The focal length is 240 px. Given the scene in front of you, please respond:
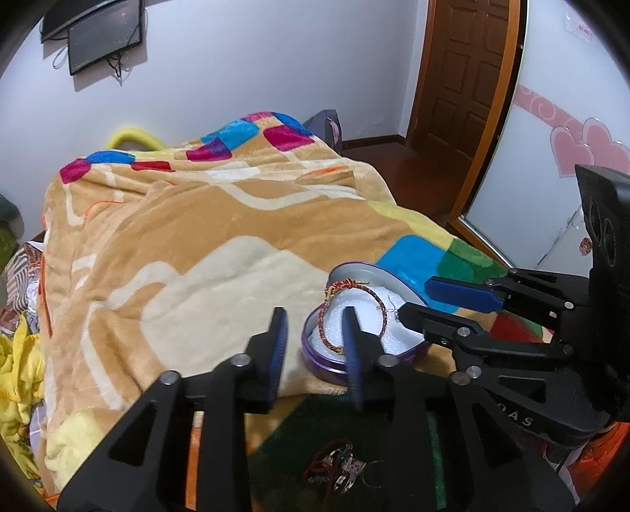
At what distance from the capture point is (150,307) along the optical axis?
0.191 metres

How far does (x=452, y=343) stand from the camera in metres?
0.102

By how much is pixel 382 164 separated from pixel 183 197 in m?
1.656

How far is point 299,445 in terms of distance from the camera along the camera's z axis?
0.124m

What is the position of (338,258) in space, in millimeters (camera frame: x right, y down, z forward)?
(23, 4, 247)

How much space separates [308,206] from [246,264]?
11.4 centimetres

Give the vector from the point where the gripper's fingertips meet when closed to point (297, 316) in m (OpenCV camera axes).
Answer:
(-0.015, 0.019, 0.073)

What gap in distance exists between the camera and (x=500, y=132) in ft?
2.368

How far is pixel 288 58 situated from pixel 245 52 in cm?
26.0

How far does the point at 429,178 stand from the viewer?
5.206 feet

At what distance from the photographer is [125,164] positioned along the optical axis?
394 mm

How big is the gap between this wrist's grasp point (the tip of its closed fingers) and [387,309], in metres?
0.079

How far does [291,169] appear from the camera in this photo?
1.669ft

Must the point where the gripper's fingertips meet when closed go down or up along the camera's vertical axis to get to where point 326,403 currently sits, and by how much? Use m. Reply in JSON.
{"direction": "down", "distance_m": 0.070}

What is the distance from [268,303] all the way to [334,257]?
8.2 centimetres

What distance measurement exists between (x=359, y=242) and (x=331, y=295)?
0.103 metres

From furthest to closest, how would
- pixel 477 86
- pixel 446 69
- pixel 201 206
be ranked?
pixel 446 69, pixel 477 86, pixel 201 206

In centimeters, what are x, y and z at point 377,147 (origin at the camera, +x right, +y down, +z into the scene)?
(52.8, -91.6, 188.5)

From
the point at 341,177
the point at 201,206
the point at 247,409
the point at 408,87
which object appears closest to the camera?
the point at 247,409

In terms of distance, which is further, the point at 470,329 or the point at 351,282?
the point at 351,282

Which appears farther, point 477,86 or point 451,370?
point 477,86

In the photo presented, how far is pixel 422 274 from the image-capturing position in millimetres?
235

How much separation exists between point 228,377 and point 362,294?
0.141 metres

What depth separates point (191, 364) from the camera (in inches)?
6.41

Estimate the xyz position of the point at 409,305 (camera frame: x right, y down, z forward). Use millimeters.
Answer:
(58, 32, 140)

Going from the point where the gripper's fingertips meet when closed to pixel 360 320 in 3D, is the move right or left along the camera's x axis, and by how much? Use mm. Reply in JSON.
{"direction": "right", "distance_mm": 34}
